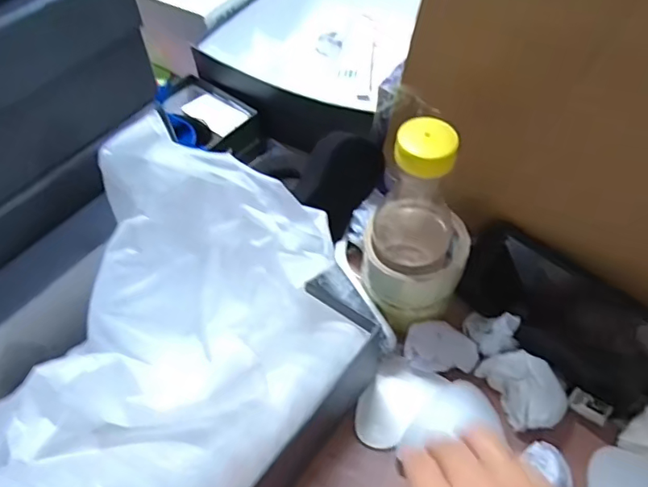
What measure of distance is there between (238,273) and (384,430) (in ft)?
0.59

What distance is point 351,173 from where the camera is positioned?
0.49 meters

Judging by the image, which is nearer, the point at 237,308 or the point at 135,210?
the point at 135,210

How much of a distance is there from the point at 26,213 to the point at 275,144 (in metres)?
0.33

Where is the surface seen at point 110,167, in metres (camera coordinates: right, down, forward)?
(-0.122, -0.044, 0.296)

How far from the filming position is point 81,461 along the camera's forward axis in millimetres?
257

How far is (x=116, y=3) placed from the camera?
0.32 metres

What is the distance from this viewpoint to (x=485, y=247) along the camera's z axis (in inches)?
19.45

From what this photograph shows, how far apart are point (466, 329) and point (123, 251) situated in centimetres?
29.6

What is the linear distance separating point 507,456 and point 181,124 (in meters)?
0.46

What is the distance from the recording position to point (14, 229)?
1.095 feet

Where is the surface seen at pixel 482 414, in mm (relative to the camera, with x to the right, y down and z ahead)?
(122, 132, 400)

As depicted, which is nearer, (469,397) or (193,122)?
(469,397)

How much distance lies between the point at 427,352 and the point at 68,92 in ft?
1.07

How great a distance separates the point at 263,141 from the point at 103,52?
0.966 feet

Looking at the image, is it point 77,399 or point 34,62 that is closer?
point 77,399

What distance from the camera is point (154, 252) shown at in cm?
31.4

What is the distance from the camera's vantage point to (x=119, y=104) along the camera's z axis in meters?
0.35

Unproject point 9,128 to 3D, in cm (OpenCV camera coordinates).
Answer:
(-18.4, -6.7, 30.2)

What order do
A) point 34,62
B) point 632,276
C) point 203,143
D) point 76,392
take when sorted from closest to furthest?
point 76,392 < point 34,62 < point 632,276 < point 203,143

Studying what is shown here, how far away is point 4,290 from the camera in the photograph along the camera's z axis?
1.044ft

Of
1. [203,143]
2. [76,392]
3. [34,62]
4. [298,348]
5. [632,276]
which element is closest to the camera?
[76,392]

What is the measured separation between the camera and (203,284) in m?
0.33
